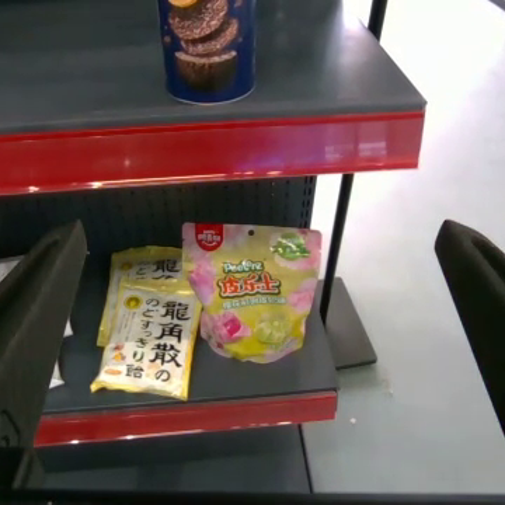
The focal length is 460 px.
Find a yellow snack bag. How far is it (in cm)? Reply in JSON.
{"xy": [150, 326], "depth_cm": 68.7}
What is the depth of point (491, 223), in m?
1.64
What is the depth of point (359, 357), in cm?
125.0
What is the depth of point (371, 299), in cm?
141.4
